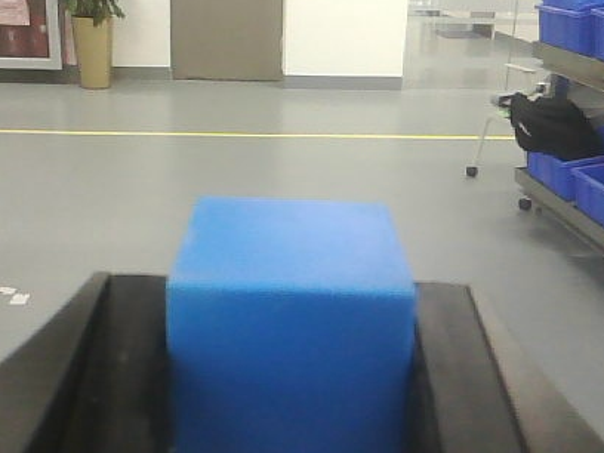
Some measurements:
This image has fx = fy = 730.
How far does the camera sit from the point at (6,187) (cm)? 308.8 cm.
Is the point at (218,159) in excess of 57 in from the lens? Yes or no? Yes.
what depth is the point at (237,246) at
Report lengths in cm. 10.1 cm.
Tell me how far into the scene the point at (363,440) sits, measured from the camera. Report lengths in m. 0.102 m.
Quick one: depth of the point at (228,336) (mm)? 95 mm.
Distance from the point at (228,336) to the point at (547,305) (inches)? 93.9 in.
